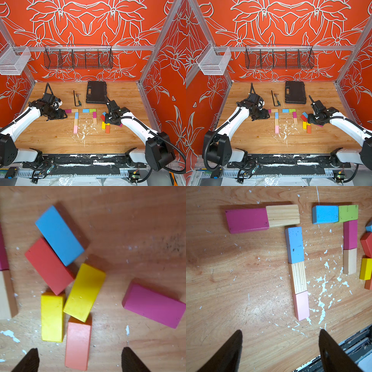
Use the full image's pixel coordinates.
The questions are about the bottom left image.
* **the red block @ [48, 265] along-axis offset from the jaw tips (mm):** 82
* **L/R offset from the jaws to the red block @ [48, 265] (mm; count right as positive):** -39
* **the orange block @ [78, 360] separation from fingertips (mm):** 86
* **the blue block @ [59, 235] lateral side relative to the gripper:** left
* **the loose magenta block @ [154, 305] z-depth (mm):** 143
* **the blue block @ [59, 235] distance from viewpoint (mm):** 147
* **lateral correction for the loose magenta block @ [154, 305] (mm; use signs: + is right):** +81
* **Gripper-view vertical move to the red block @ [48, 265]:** up
